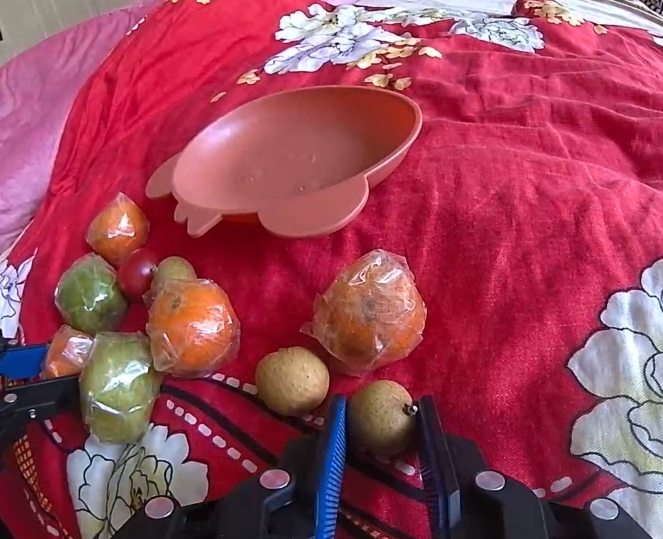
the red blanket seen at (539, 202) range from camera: 14 cm.
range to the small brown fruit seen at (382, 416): 10 cm.
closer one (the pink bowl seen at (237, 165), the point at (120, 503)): The point at (120, 503).
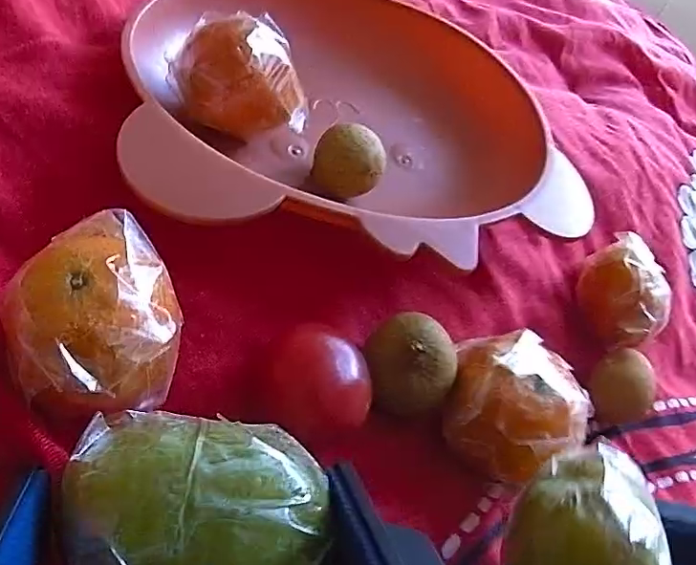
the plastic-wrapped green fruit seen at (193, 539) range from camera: 9 cm.
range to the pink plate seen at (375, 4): 24 cm.
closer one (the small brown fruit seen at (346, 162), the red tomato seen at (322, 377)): The red tomato.
